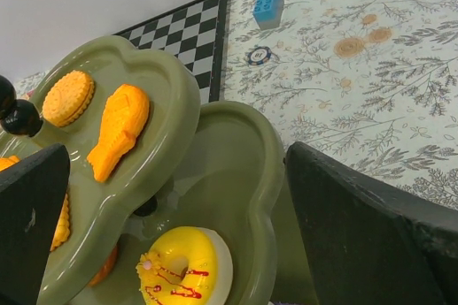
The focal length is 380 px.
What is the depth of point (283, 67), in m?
0.566
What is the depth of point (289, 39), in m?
0.598
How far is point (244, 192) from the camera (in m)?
0.291
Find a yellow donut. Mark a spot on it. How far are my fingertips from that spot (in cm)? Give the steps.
Where the fingertips would meet: pixel (177, 151), depth ≈ 14.9 cm
Yellow donut: pixel (184, 268), depth ≈ 25.8 cm
Forward = object depth - fingertip depth = 25.8 - 14.9 = 10.9 cm
Right of the fingertips ≈ 0.5 cm
Down from the fingertips ≈ 9.3 cm
Total distance = sqrt(forward^2 + right^2 + down^2) = sqrt(10.9^2 + 0.5^2 + 9.3^2) = 14.3 cm
